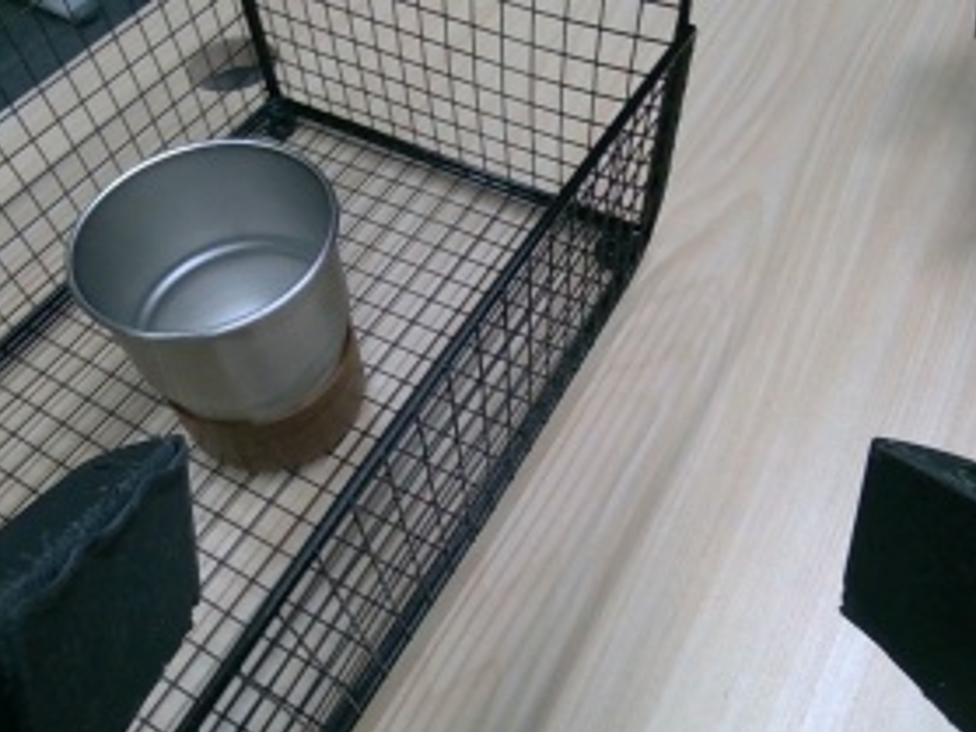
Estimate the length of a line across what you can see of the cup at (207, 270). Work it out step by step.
Actual size ≈ 10.3 cm
Opposite edges: (189, 148), (236, 463)
Size in pixels = sqrt((236 - 189)^2 + (463 - 148)^2) = 318 px
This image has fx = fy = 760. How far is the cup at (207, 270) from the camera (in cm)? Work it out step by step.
Distance = focal length * actual size / size in pixels = 760 * 10.3 / 318 = 24.6 cm
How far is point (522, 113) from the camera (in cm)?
38.2
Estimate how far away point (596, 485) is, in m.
0.271
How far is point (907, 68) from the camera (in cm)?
38.4
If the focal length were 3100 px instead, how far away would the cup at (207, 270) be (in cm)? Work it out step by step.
Distance = focal length * actual size / size in pixels = 3100 * 10.3 / 318 = 100.4 cm
